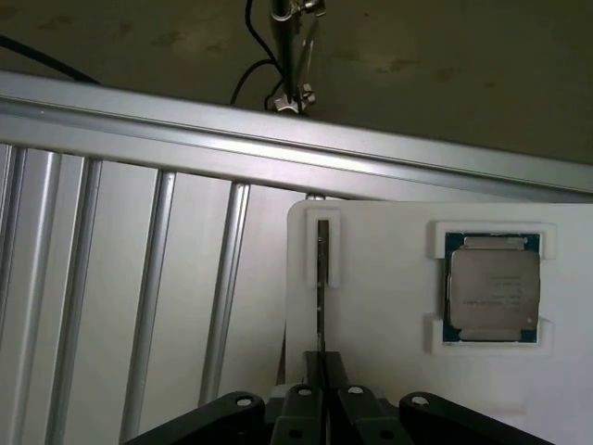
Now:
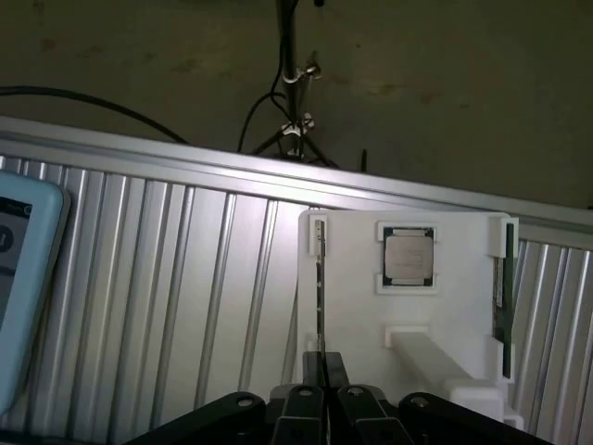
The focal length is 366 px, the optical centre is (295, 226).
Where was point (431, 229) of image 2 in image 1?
[535, 236]
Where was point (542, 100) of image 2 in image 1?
[579, 78]
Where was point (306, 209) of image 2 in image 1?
[301, 198]
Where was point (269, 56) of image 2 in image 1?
[263, 27]
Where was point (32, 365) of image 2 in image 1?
out of view
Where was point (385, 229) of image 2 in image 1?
[450, 236]
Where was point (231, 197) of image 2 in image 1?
[170, 177]
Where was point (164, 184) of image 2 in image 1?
[48, 156]
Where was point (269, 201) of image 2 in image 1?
[234, 185]
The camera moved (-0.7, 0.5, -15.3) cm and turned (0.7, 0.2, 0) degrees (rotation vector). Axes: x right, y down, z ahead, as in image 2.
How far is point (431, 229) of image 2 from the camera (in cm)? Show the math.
Same point in image 1: (535, 236)
Lens distortion: small
With the camera's turn undone = (535, 236) rotated by (-0.7, -0.2, 0) degrees = (533, 240)
Parallax in x = 533 - 431 = 102 px
Pixels from centre = 533 - 295 = 238 px
Depth = (focal length * move right - pixels from centre * move ahead) / parallax = (366 * (-0.7) - 238 * (-15.3)) / 102 = (-256.2 - (-3641.4)) / 102 = 3385.2 / 102 = 33.2 cm
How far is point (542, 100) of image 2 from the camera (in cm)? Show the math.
Same point in image 1: (579, 78)
Lens distortion: small
With the camera's turn undone = (579, 78) rotated by (-0.7, -0.2, 0) degrees = (576, 84)
Parallax in x = 576 - 542 = 34 px
Pixels from centre = 576 - 295 = 281 px
Depth = (focal length * move right - pixels from centre * move ahead) / parallax = (366 * (-0.7) - 281 * (-15.3)) / 34 = (-256.2 - (-4299.3)) / 34 = 4043.1 / 34 = 118.9 cm
